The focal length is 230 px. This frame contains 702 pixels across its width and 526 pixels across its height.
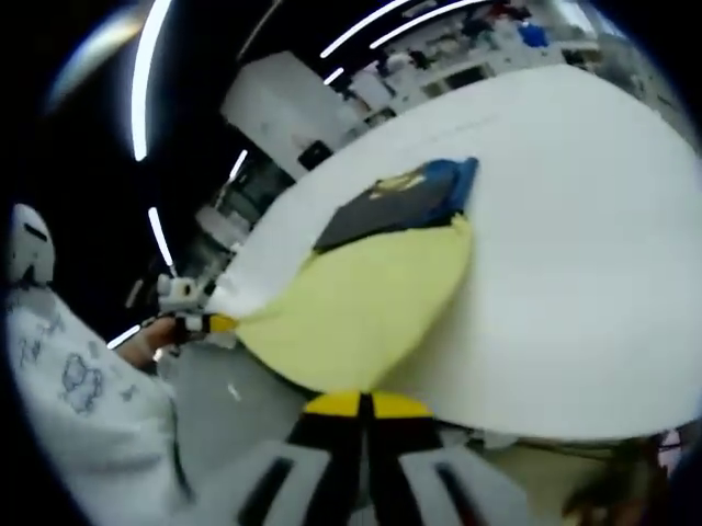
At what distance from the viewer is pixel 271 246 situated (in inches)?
35.22

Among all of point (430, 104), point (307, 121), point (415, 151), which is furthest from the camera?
point (307, 121)

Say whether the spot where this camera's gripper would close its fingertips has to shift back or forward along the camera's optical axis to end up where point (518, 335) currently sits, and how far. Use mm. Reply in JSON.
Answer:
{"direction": "forward", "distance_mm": 21}

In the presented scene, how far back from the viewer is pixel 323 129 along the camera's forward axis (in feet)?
8.009

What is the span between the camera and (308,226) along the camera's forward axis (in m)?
0.681

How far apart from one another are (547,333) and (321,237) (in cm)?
44.9

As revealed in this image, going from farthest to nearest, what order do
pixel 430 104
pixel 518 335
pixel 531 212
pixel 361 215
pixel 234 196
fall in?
pixel 234 196, pixel 430 104, pixel 361 215, pixel 531 212, pixel 518 335

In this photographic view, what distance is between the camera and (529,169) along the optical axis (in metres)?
0.225

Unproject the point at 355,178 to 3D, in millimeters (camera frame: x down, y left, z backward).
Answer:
(-335, 18, -668)

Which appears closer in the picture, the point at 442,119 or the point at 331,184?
the point at 442,119

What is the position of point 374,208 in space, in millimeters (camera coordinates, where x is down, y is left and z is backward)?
(-142, -24, -415)

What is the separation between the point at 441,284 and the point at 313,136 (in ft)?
9.740

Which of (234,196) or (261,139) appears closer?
(261,139)

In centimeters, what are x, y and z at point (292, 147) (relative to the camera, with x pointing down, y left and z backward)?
(-186.8, 94.1, -262.6)

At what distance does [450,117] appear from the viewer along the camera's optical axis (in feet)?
1.684

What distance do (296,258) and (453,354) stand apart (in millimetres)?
483

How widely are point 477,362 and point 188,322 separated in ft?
1.439

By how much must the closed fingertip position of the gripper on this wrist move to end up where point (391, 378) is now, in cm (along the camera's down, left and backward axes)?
(3.5, -1.7, -7.9)

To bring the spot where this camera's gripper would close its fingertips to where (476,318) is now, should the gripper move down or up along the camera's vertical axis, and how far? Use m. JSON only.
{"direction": "up", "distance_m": 0.026}

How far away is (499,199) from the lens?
0.238 m

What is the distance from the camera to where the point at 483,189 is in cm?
26.9

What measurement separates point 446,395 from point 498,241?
162 mm

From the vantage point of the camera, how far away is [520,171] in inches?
9.24

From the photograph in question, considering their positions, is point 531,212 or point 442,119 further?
point 442,119

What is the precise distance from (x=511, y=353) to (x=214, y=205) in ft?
20.832

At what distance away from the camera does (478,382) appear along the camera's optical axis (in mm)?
151

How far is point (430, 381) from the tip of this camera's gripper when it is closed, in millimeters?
76
